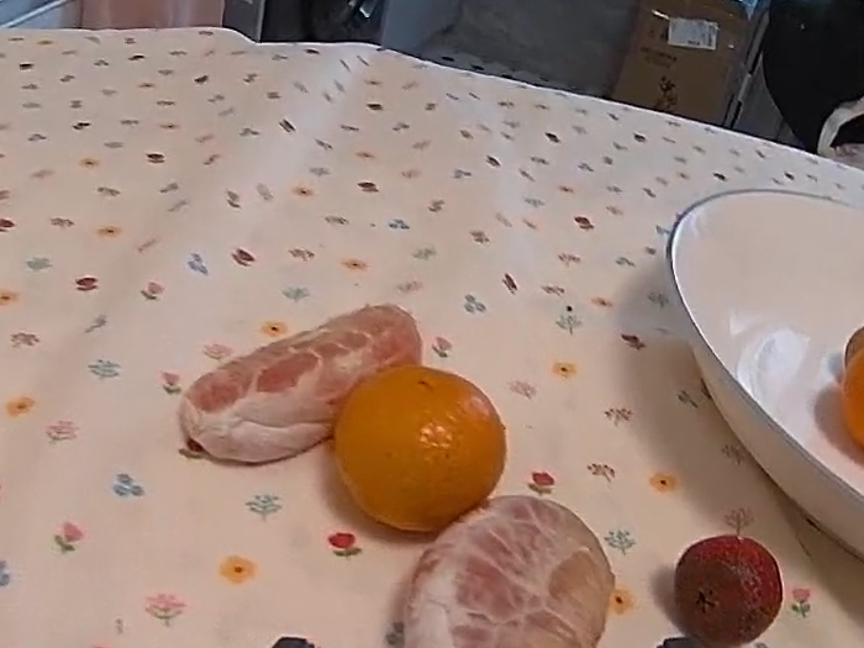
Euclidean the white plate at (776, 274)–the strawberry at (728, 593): 16 cm.
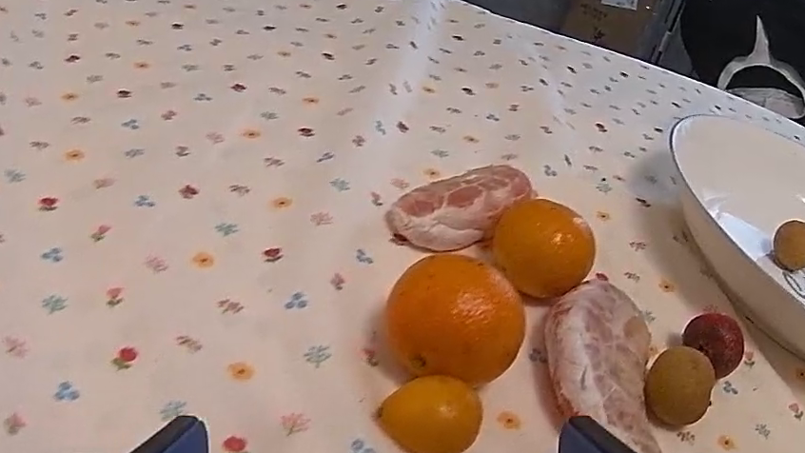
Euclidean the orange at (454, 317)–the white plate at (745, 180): 26 cm.
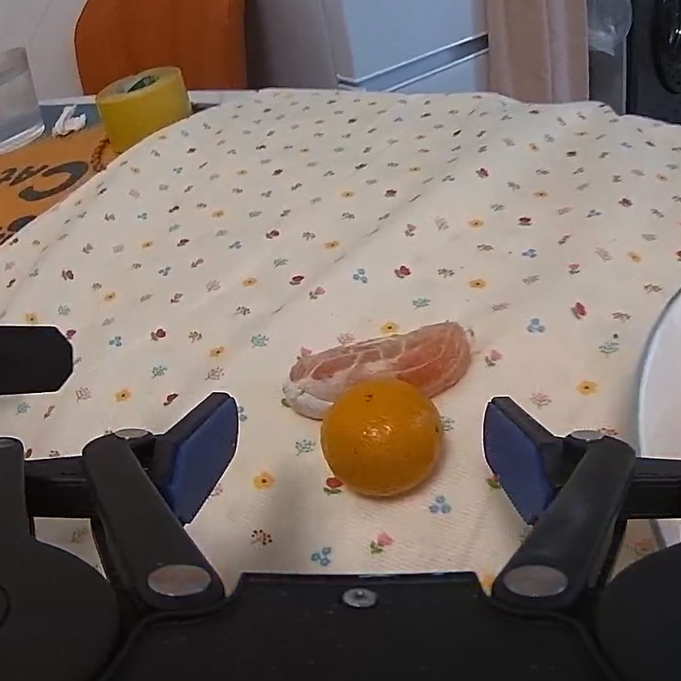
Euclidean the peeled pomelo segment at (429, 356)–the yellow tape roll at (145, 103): 36 cm.
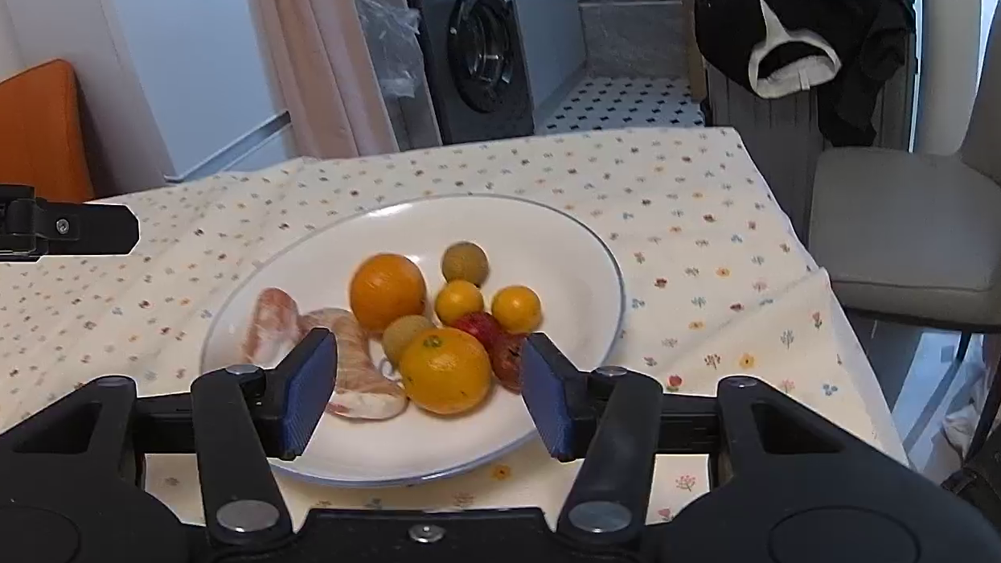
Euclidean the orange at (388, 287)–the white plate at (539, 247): 8 cm.
